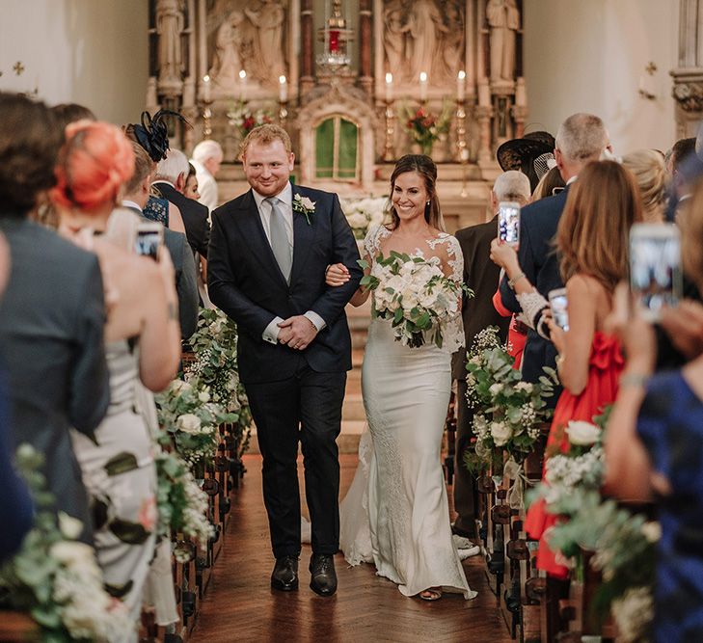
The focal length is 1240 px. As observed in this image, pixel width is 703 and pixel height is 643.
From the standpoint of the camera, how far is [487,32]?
1468cm

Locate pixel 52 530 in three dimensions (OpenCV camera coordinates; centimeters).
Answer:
(-61, 43, 253)

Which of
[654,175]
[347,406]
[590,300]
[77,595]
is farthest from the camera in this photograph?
[347,406]

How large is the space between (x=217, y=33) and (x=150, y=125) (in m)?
9.18

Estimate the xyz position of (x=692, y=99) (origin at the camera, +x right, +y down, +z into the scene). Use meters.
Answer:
(2.69, -1.75, 9.77)

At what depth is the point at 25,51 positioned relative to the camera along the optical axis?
10039 millimetres

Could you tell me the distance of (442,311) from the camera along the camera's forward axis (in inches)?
225

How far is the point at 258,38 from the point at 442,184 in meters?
2.91

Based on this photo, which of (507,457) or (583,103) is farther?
(583,103)

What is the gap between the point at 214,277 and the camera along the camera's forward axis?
568 centimetres

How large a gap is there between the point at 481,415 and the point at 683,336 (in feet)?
8.57

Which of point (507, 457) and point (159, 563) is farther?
point (507, 457)

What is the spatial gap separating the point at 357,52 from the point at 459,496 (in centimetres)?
920

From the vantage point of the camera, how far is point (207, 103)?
46.8ft

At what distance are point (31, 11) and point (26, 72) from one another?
2.37 ft

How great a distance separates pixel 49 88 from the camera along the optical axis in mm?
10586

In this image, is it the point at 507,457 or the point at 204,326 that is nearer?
the point at 507,457

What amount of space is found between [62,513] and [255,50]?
42.0ft

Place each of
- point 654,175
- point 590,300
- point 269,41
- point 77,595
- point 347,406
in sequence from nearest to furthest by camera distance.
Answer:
point 77,595
point 590,300
point 654,175
point 347,406
point 269,41

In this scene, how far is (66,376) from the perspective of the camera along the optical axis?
2.67 metres

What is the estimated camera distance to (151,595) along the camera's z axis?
380cm

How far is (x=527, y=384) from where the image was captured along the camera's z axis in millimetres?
4621

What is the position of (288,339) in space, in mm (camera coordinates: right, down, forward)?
(-279, 82, 5512)
